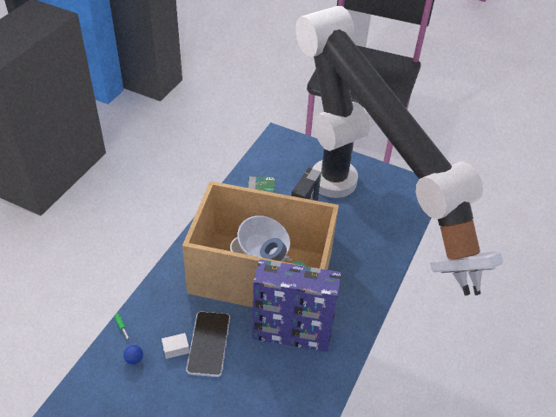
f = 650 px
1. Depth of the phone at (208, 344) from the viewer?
approximately 1.39 m
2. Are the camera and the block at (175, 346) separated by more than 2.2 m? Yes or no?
no
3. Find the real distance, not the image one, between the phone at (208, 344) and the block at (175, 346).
approximately 0.07 m
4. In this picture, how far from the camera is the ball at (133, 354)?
approximately 1.34 m
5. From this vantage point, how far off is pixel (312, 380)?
approximately 1.35 m
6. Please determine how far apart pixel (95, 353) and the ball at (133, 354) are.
approximately 0.10 m
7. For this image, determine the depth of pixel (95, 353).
approximately 1.38 m
